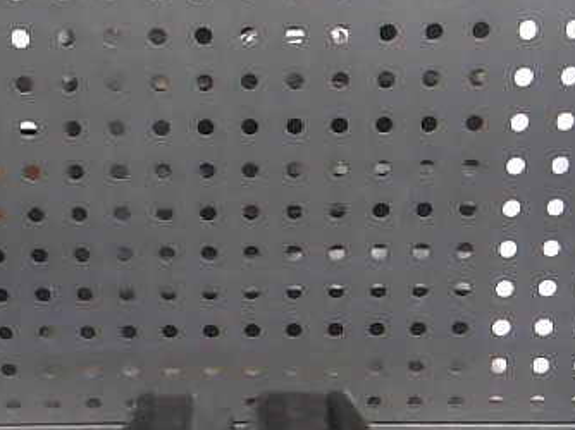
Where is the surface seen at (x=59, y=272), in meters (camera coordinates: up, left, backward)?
(-0.022, 0.086, -0.318)

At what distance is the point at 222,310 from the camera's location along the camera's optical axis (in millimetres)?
325

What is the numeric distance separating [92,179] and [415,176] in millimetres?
118

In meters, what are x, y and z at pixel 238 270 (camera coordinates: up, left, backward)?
(-0.021, 0.019, -0.320)

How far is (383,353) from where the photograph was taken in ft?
1.089

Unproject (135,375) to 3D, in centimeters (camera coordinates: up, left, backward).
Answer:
(-6.3, 6.0, -33.1)

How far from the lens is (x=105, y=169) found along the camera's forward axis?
1.009 feet

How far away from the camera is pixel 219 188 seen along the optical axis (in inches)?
12.25

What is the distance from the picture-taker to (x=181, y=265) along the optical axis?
31.9cm

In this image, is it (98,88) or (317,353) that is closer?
(98,88)

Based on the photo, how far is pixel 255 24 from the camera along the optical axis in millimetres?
296

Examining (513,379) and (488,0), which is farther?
(513,379)

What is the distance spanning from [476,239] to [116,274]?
13.5cm

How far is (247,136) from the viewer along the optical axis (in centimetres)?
30.6

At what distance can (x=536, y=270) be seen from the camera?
32.4 centimetres

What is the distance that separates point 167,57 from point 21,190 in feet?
0.240

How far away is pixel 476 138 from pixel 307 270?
0.255 ft

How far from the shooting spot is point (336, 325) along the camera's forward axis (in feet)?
1.086

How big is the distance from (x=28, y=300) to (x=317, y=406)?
236 millimetres

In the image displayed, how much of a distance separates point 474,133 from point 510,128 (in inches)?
0.50
